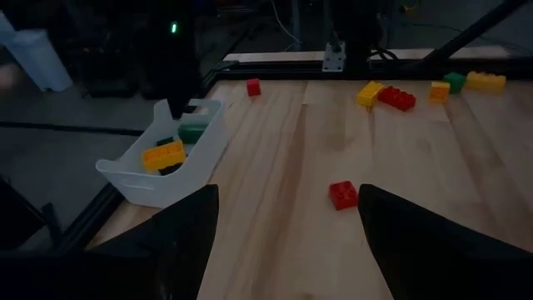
Measure longest side of the yellow block at (x=165, y=155).
A: 1.3 in
B: 4.8 in
C: 2.5 in
C
